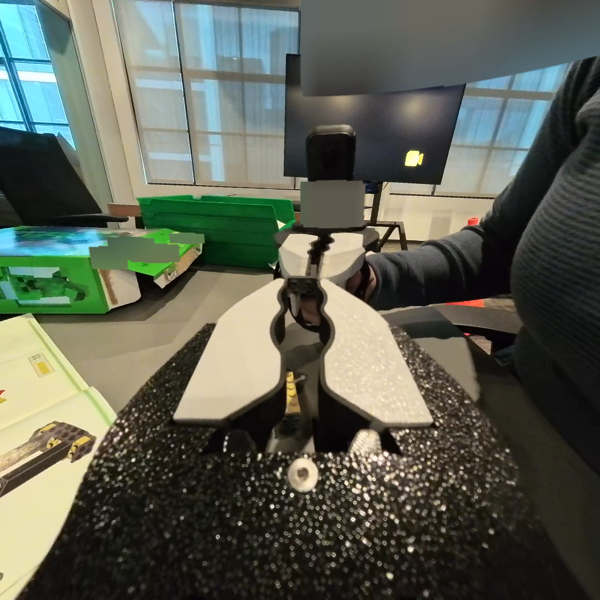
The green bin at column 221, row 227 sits 50.0cm from the camera.
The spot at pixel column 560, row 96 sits 21.8cm from the camera.
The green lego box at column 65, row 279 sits 30.3cm from the camera.
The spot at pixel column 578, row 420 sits 18.5cm from the camera.
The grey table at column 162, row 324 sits 31.3cm from the camera.
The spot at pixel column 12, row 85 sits 307.3cm from the camera.
